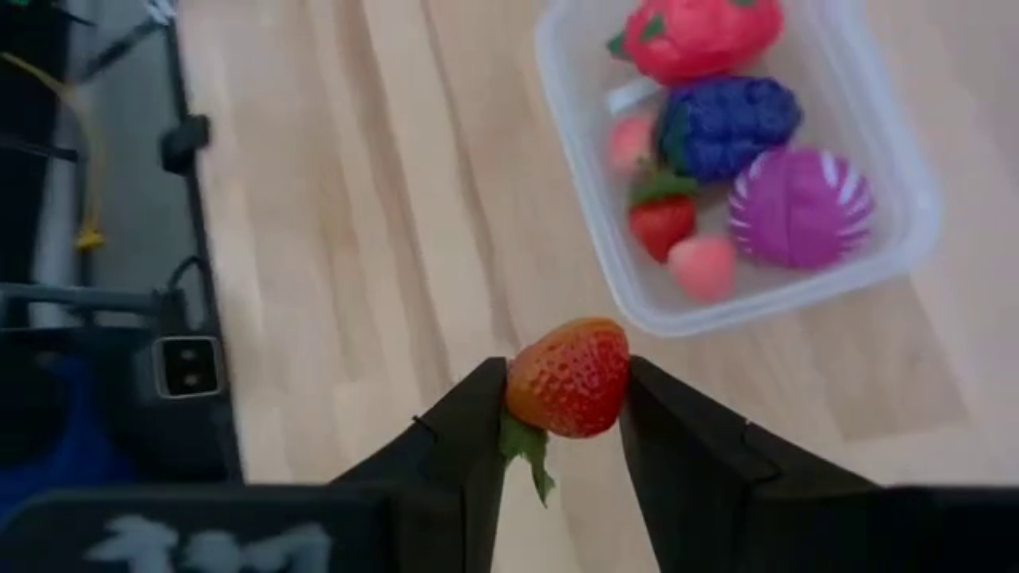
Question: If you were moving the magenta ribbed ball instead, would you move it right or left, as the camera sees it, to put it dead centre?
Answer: Left.

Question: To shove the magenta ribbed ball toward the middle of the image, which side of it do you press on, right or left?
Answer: Right.

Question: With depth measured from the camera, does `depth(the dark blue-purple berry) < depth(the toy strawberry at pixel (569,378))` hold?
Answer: No.

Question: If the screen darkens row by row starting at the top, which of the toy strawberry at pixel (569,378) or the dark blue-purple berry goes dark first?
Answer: The dark blue-purple berry.

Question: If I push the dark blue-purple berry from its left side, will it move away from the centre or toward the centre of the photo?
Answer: Away from the centre.

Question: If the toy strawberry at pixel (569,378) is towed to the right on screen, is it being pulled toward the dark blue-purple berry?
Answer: Yes.

